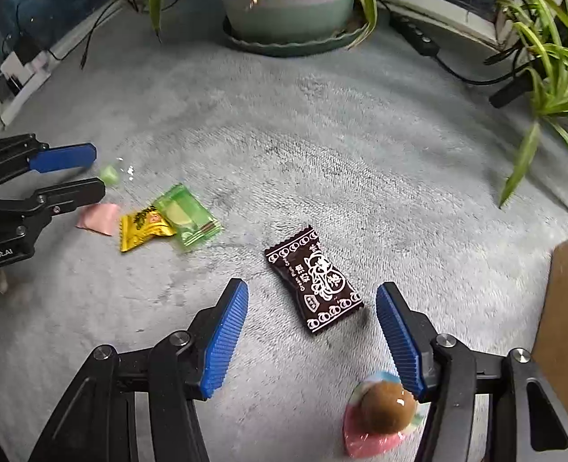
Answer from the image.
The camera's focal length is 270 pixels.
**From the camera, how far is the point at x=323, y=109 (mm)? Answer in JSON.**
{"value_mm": 176}

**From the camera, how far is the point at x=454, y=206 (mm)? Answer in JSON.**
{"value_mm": 141}

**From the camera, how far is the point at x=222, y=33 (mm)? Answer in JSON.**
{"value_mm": 235}

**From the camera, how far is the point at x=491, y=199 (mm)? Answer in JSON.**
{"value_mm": 138}

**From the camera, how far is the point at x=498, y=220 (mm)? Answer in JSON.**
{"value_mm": 133}

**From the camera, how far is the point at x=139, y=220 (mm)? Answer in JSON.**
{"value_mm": 156}

